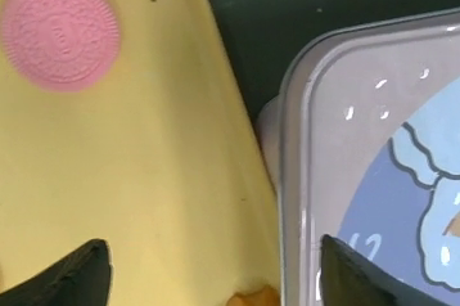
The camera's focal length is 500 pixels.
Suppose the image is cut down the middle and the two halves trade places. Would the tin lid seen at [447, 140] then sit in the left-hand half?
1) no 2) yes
2
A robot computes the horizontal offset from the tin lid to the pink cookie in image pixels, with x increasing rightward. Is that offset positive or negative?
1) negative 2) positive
1
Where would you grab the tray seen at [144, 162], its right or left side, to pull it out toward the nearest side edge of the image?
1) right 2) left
2
